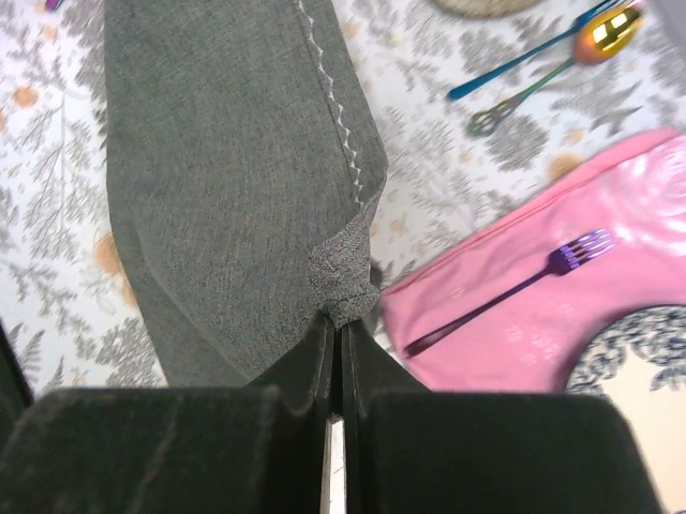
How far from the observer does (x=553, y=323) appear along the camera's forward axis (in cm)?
37.8

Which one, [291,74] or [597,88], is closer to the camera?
[291,74]

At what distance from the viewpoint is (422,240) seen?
389 mm

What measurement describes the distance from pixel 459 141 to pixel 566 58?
0.147 metres

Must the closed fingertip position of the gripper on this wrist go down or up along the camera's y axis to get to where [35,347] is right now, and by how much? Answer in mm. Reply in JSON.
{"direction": "down", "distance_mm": 55}

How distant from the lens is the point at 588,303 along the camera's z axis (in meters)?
0.382

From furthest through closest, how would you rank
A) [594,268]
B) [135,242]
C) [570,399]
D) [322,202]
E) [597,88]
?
[597,88] > [594,268] > [135,242] > [322,202] > [570,399]

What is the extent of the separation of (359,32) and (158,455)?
0.455 metres

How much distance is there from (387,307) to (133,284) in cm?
22.1

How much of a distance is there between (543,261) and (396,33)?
0.265 m

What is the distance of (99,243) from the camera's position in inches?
14.73

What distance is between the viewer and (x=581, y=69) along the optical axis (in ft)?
1.383

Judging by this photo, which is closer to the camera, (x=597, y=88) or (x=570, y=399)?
(x=570, y=399)

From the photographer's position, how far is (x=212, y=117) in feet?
1.030

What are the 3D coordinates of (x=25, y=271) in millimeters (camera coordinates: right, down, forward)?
(-281, 9, 368)

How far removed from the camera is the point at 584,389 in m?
0.365

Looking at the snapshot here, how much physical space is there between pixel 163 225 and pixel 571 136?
38.5 cm

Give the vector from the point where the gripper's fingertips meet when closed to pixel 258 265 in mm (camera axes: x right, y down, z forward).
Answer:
(-57, -17, 141)

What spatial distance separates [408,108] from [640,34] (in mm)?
260

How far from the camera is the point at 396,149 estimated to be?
0.400 m

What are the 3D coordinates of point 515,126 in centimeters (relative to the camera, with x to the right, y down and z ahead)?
(16.8, -13.2, 40.9)

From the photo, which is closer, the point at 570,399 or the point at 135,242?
the point at 570,399

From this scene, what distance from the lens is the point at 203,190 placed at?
0.308 m

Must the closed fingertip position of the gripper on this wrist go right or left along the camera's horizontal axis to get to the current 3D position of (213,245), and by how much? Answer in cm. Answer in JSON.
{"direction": "left", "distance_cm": 9.0}

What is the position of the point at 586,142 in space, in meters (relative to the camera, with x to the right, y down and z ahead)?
(0.240, -0.117, 0.411)

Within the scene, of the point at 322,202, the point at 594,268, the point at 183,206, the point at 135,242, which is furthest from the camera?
the point at 594,268

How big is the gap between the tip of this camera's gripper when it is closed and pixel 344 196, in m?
0.149
